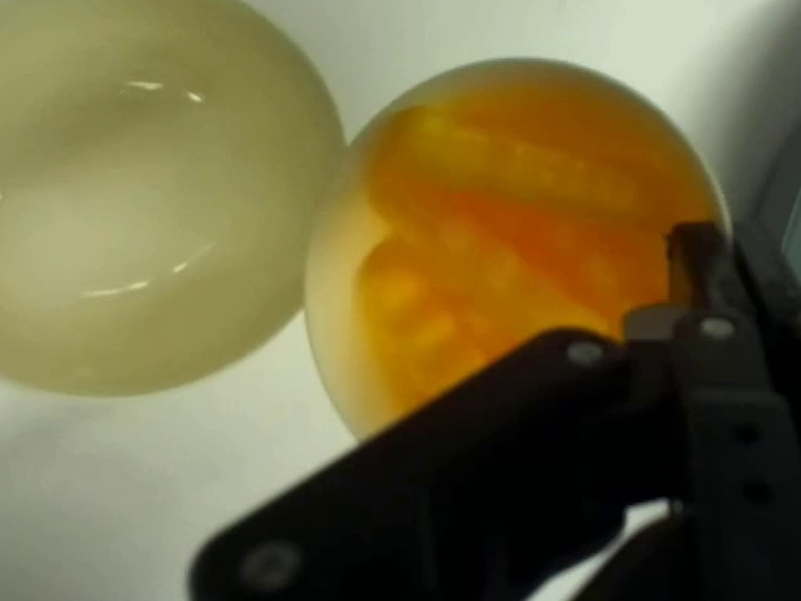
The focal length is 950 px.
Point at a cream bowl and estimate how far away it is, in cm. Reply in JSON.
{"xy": [103, 182], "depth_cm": 19.7}
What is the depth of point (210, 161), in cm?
20.6
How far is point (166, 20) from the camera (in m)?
0.194
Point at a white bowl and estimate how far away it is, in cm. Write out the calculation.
Location: (335, 304)
Edges: (307, 294), (688, 144)
Size in the image = √((688 − 307)² + (294 − 144)²) = 409 px
Real size ≈ 7.4 cm
Distance from the camera = focal length × real size ÷ size in the image = 950 × 7.4 ÷ 409 = 17.2 cm
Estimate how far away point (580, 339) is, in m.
0.122
